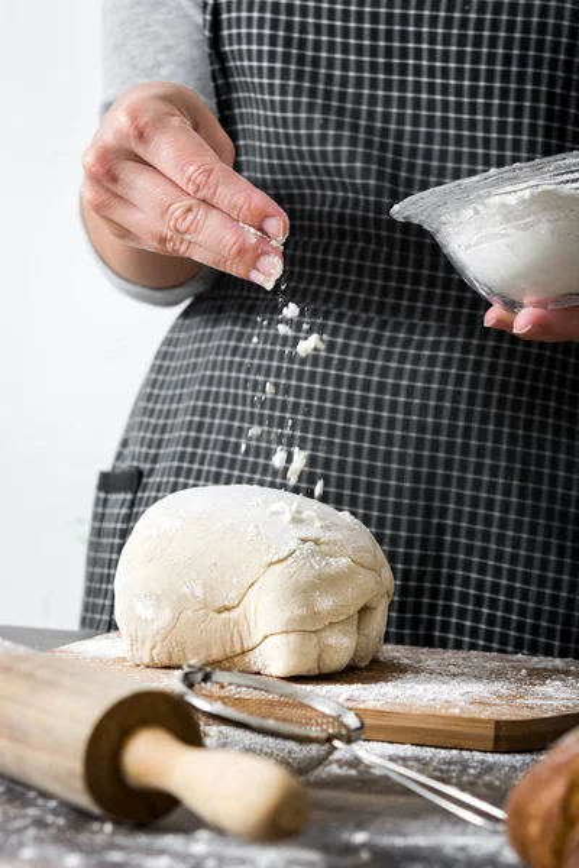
the ball of dough camera range ... 105 centimetres
Euclidean distance the ball of dough seen at (251, 583) to the rolling pin handle seen at (219, 784) ... 32 centimetres
the ball of dough len ... 16 centimetres
the rolling pin handle width estimate ... 3 centimetres
